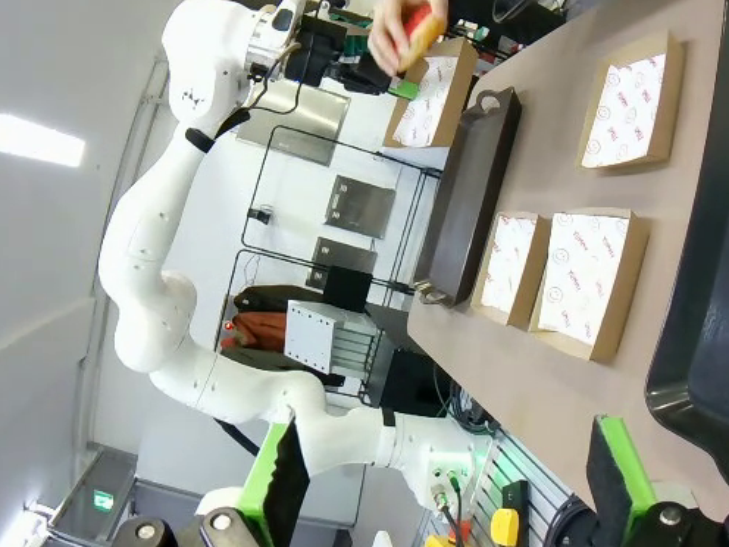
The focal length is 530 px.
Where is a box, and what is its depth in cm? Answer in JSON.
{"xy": [606, 269], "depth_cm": 50.3}
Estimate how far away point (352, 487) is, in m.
4.37
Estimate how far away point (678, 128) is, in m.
0.46
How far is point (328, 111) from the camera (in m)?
4.19
